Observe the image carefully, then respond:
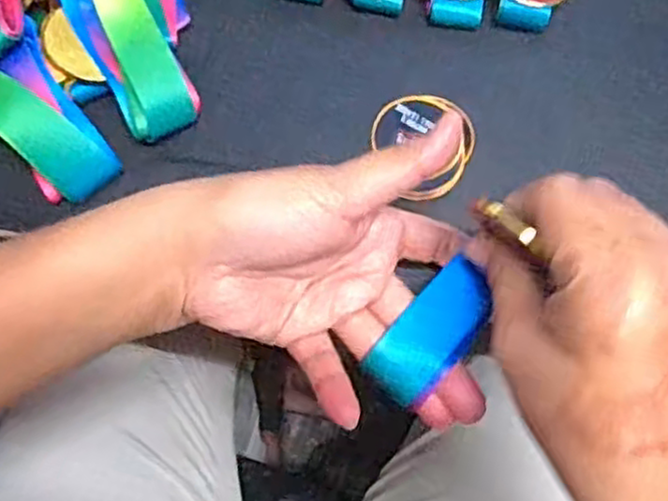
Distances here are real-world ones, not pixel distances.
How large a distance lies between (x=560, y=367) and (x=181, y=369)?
0.341m

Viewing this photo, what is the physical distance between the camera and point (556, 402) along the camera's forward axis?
23.5 cm

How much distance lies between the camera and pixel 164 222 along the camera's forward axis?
28.0 cm

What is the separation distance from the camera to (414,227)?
32.2 cm

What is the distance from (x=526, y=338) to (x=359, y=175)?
85 millimetres

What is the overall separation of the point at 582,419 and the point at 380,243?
0.115 metres

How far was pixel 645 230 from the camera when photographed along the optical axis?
0.765ft

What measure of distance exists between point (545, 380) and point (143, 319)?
154 millimetres

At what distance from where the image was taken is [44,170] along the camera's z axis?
35.1cm

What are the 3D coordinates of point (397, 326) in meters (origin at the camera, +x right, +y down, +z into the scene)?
(0.027, 0.031, 0.308)

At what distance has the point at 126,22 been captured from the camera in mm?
351

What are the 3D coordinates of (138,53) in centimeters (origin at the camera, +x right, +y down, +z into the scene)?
(-9.4, -9.5, 35.5)

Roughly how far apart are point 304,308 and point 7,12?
0.198 meters

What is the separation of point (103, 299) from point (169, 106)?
12.2 centimetres

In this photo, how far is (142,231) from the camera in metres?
0.281

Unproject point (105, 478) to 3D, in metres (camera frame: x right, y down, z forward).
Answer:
(-0.140, 0.140, 0.467)

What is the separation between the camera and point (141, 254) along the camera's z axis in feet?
0.917

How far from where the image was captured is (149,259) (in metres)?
0.280
